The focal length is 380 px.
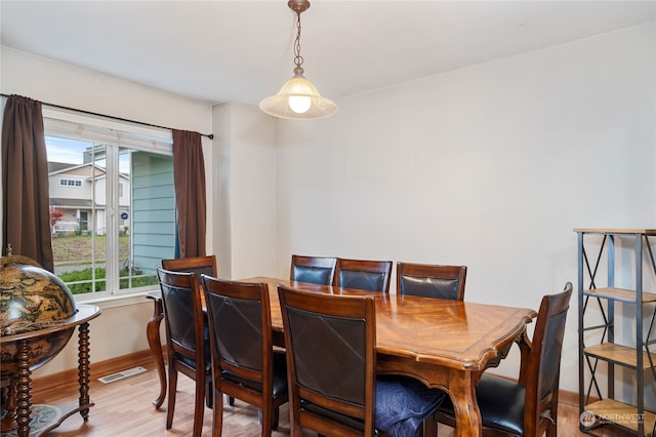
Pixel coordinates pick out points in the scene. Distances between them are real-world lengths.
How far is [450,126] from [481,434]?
2.48 meters

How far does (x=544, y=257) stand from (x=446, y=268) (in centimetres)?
89

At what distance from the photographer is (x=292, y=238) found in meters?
4.37

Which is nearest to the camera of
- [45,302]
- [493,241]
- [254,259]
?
[45,302]

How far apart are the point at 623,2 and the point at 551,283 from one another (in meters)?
1.83

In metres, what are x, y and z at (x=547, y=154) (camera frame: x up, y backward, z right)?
(0.47, -2.78, 1.63)

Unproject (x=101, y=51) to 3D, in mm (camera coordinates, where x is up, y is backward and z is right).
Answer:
(1251, -2818, -1697)

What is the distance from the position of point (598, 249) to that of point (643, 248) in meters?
0.24

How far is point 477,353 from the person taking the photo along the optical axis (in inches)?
54.5

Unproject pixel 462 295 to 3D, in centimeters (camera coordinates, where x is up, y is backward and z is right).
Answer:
(-48, -235, 84)

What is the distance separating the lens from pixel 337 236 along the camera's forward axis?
13.1ft

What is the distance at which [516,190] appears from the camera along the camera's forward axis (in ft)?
9.57

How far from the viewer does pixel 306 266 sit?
304 cm

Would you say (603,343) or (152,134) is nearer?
(603,343)

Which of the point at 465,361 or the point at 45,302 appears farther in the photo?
the point at 45,302

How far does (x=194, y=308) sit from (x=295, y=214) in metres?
2.35

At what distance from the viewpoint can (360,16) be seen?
2.33 m

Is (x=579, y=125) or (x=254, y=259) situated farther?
(x=254, y=259)

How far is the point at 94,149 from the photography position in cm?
336

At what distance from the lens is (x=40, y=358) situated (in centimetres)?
208

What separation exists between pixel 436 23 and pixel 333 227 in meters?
2.20

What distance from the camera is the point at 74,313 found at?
228 centimetres

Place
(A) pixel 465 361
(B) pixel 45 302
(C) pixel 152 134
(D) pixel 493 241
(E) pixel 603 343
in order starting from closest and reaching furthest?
(A) pixel 465 361 → (B) pixel 45 302 → (E) pixel 603 343 → (D) pixel 493 241 → (C) pixel 152 134
